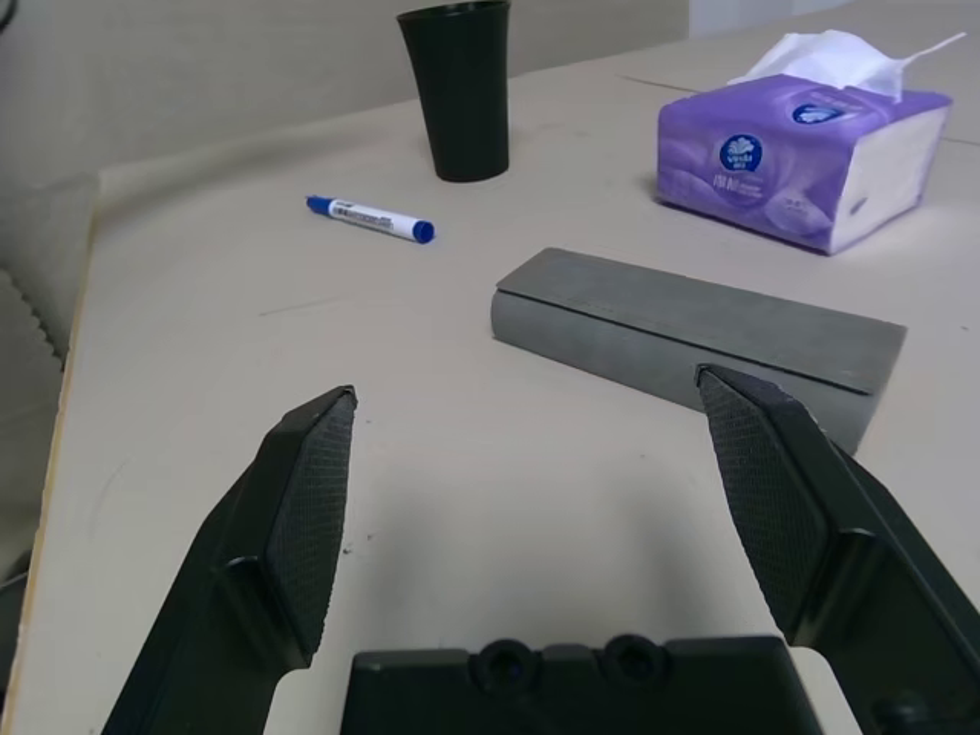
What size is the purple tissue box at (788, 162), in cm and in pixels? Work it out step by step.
Real size ≈ 14.6 cm
Edges: (659, 147), (925, 178)
Size in the image = √((925 - 659)² + (178 - 147)²) = 268 px
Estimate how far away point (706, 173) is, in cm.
35.2
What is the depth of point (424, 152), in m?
0.556
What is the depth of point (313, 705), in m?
0.150
